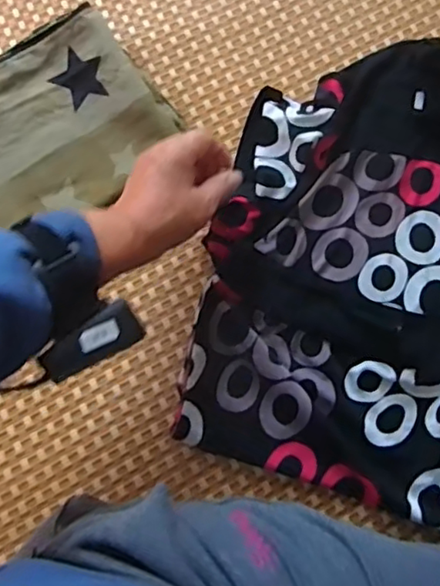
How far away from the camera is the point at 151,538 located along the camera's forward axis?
454mm

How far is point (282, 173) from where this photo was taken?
0.570 metres

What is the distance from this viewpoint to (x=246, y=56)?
59.0cm

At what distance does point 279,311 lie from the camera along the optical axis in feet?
1.851

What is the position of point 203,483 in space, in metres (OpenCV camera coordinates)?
(-0.011, 0.158, 0.576)

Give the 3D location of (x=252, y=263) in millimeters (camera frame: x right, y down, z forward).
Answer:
(31, -29, 569)

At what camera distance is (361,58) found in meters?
0.573

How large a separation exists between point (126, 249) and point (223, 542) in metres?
0.214

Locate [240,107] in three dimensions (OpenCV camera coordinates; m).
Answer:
(0.020, -0.183, 0.588)

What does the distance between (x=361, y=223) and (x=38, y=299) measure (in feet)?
0.982

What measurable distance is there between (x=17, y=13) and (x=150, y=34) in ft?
0.453

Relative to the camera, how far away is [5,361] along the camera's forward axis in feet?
1.364

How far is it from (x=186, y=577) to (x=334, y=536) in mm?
111

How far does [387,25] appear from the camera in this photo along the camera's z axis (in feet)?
1.882

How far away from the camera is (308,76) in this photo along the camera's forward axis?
58.3 centimetres

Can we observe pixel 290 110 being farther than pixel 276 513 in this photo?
Yes

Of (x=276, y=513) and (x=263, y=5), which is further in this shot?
(x=263, y=5)

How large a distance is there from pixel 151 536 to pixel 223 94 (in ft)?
1.250

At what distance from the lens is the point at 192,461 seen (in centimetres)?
57.7

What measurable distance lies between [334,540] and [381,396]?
0.131m
